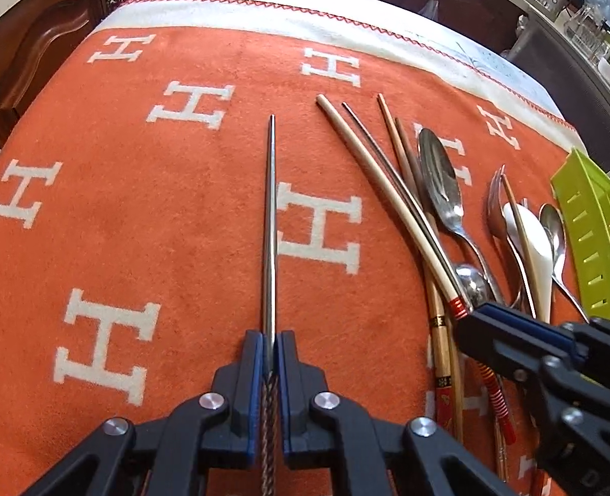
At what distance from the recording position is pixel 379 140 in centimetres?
19.3

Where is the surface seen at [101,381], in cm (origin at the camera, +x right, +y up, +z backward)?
(-8.5, -5.7, -10.3)

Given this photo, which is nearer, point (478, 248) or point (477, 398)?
point (477, 398)

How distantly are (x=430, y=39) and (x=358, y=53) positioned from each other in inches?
6.59

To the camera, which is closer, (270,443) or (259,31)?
(270,443)

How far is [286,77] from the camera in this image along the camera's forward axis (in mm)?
201

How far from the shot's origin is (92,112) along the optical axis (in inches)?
6.12

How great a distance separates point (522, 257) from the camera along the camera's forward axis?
0.555 feet

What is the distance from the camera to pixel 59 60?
0.259 metres

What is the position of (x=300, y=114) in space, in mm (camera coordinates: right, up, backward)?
(-2, 85, -187)

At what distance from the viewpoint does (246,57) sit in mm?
203

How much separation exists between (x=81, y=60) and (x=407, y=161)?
0.265 metres

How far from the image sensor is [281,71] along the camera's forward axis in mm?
203

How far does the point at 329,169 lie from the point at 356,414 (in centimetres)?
13.2

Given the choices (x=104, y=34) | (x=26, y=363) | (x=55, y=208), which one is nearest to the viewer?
(x=26, y=363)

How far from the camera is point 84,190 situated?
0.441ft

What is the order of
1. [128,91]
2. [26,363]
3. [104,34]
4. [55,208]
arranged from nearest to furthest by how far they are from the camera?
[26,363], [55,208], [128,91], [104,34]

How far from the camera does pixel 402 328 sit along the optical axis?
0.145m

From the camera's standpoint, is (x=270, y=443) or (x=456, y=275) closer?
(x=270, y=443)

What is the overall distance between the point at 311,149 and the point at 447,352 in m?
0.133

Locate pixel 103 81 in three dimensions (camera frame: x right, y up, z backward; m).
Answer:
(-0.141, 0.123, -0.168)

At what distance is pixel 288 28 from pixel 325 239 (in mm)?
212
